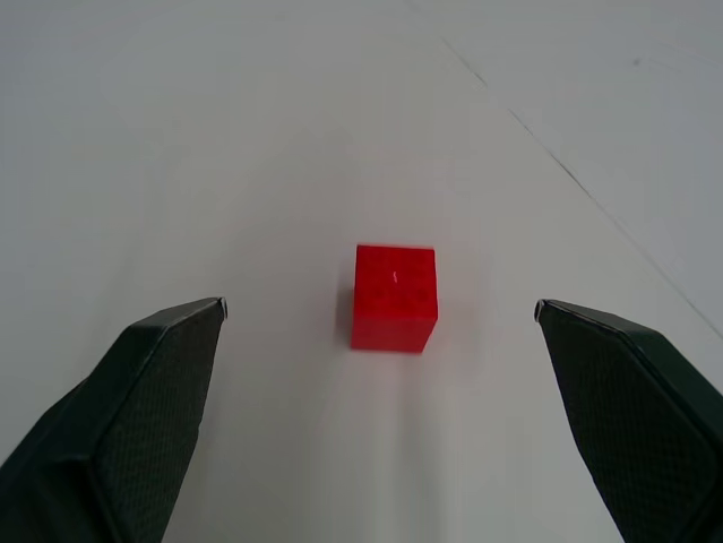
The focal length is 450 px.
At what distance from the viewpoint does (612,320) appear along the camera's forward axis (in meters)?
0.079

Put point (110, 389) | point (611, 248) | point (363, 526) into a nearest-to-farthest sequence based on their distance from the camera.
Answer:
point (110, 389)
point (363, 526)
point (611, 248)

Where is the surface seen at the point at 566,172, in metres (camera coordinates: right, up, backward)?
(0.113, 0.055, -0.247)

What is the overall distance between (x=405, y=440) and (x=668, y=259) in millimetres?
160

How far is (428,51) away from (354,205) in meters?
0.145

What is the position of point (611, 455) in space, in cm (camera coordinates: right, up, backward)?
(4.1, -3.0, -7.3)

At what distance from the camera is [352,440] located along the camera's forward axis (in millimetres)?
172

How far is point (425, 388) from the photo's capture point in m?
0.182

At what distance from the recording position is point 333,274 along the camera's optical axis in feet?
0.676

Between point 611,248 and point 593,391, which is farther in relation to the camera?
point 611,248

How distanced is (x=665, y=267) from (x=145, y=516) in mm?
241

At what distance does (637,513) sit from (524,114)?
249 millimetres

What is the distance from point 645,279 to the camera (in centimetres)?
21.5

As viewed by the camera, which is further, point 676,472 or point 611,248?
point 611,248

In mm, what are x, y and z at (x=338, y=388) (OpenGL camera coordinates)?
(-9, -48, -182)

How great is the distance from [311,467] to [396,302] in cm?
7.0

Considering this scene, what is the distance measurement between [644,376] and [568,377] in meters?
0.023

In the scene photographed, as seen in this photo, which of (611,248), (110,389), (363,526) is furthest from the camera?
(611,248)

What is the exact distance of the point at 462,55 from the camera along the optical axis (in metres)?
0.299

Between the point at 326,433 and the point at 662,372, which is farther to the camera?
the point at 326,433

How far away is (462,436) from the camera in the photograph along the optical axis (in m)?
0.172

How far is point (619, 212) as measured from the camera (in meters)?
0.235

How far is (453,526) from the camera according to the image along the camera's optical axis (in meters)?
0.156
